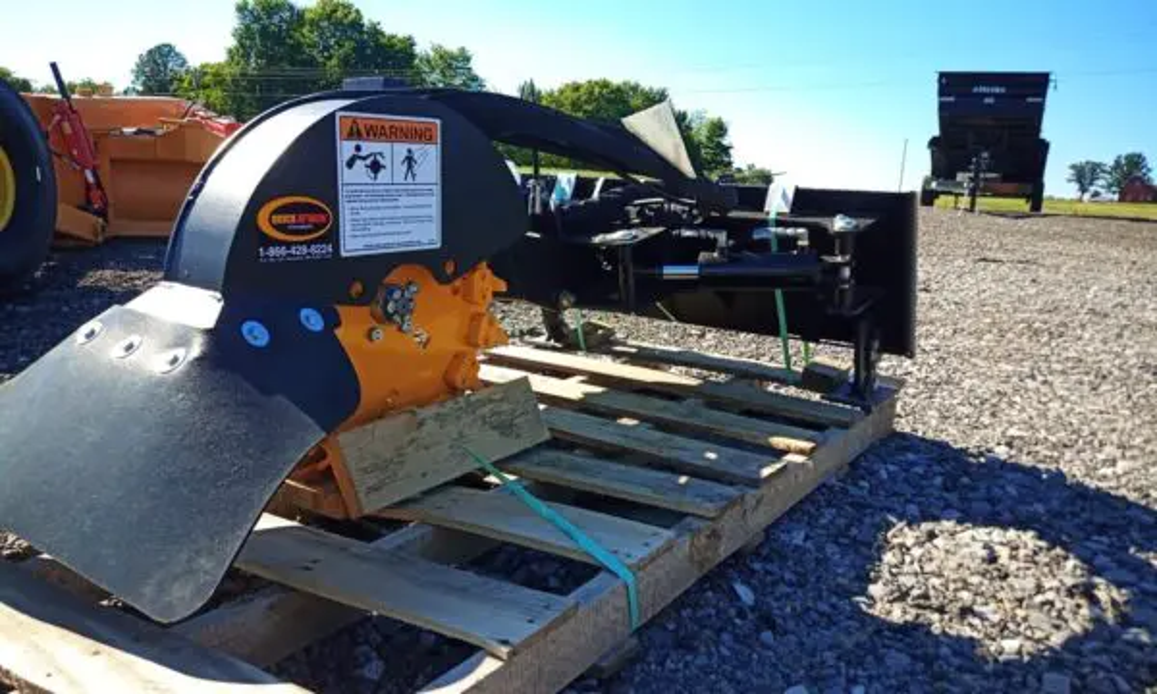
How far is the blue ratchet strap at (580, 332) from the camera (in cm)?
529.9
